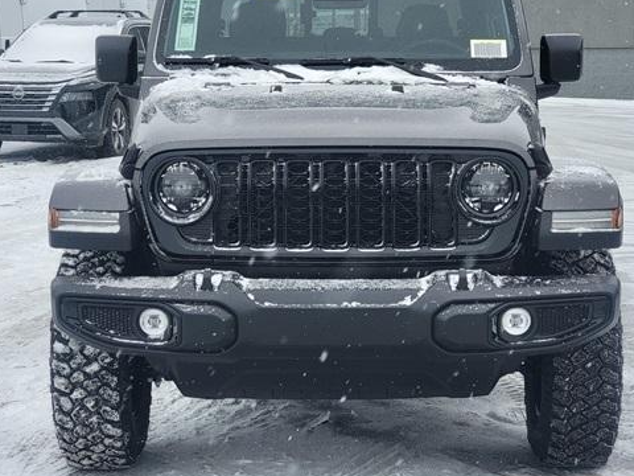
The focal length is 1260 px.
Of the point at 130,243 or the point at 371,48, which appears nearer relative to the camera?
the point at 130,243

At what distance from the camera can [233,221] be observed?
4.33 meters

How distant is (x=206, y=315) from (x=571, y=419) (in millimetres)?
1388

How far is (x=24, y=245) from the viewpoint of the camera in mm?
9870

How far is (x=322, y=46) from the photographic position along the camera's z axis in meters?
5.53

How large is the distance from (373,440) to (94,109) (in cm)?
1102

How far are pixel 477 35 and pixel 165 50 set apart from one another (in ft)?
4.57

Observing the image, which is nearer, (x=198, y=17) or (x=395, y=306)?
(x=395, y=306)

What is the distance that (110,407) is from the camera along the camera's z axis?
14.8ft

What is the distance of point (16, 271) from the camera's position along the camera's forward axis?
8.80 m

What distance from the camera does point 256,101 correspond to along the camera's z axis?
462 cm

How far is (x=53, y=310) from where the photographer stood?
4.33 m

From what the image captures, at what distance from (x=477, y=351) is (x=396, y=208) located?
1.85 feet

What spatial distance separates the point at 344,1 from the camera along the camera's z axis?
18.6 ft

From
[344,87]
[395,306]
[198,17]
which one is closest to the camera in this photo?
[395,306]

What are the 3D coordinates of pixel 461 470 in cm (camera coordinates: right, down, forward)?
(54, 86, 470)

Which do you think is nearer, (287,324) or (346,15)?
(287,324)

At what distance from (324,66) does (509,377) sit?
1795mm

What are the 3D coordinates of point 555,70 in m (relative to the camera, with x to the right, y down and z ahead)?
(1.08, -0.76, 5.70)

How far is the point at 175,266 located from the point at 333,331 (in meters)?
0.70

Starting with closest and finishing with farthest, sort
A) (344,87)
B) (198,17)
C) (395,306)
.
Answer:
(395,306) < (344,87) < (198,17)

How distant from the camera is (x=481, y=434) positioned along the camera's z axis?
5.14m

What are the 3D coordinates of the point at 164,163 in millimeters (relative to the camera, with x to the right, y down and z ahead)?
(-521, -255, 4323)
